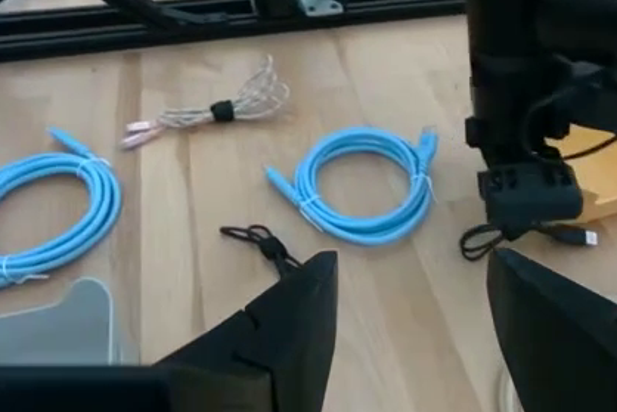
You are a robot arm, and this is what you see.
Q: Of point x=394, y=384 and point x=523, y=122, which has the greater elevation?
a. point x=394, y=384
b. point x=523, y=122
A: b
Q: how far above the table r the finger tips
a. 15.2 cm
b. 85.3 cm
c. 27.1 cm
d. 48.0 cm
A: c
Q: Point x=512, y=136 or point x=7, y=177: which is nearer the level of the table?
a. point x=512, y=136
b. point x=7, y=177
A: b
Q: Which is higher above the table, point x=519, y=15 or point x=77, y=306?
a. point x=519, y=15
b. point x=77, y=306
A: a
